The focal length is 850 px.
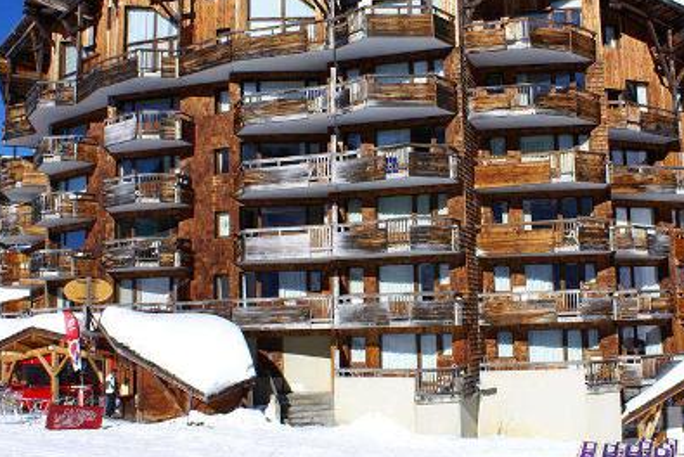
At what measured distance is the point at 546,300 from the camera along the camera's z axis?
3190 cm

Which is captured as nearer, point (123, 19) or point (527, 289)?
point (527, 289)

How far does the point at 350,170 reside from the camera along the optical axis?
107 ft

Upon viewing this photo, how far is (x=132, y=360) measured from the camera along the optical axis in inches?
1156

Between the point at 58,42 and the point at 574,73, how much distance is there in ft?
87.8

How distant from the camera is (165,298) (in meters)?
38.5

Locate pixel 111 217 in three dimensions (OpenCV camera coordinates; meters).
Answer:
(-10.68, -0.53, 40.49)

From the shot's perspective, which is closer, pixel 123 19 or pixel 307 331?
pixel 307 331

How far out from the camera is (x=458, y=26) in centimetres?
3327

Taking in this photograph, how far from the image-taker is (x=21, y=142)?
49196 mm

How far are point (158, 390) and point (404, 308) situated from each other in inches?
360

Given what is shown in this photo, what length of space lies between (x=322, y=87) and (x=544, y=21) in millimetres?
9283

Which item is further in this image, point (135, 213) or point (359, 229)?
point (135, 213)

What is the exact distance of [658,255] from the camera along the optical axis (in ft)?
116

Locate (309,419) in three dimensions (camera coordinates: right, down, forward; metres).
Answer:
(-1.22, 7.21, 32.22)

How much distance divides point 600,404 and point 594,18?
52.0 ft

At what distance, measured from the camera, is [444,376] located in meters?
30.9

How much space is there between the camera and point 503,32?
33433mm

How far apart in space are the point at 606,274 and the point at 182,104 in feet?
65.1

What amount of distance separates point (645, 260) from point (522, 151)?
7304 mm

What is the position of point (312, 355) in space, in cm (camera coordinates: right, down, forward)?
(-119, 522, 3507)
